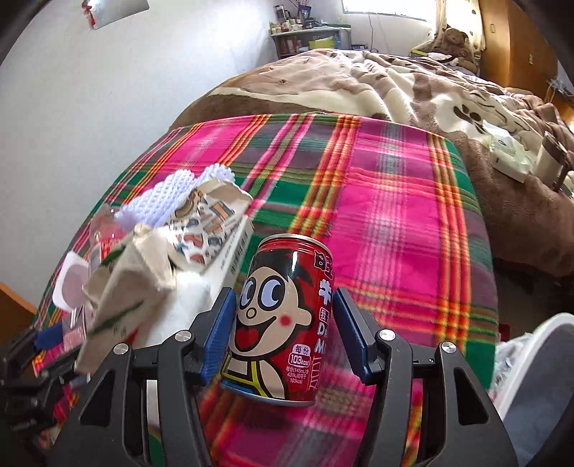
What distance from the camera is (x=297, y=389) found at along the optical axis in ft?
0.261

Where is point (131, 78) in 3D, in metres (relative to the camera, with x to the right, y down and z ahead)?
(-0.824, -0.879, 0.758)

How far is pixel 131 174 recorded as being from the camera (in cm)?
33.2

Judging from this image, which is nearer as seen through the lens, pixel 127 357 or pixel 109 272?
pixel 127 357

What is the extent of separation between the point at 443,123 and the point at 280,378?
0.546 meters

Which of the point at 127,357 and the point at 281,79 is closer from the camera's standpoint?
the point at 127,357

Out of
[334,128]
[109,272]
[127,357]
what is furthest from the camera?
[334,128]

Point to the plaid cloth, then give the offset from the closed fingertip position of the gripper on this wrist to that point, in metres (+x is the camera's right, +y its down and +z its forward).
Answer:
(395, 201), offset (0.101, -0.069, 0.049)

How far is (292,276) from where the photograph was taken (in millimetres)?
103

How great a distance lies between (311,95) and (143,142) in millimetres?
1041

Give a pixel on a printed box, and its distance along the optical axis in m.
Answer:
[212, 226], 0.152 m

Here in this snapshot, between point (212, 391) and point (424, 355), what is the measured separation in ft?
0.420

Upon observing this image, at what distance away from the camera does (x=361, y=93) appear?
17.69 inches

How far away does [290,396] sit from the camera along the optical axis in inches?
3.05

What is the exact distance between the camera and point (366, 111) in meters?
0.402

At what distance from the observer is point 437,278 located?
0.130 metres

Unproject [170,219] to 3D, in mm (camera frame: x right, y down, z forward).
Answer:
(-87, -15, 159)

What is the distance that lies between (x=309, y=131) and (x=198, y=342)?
0.905 ft

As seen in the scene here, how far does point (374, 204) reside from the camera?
181mm

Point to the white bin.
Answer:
(538, 359)
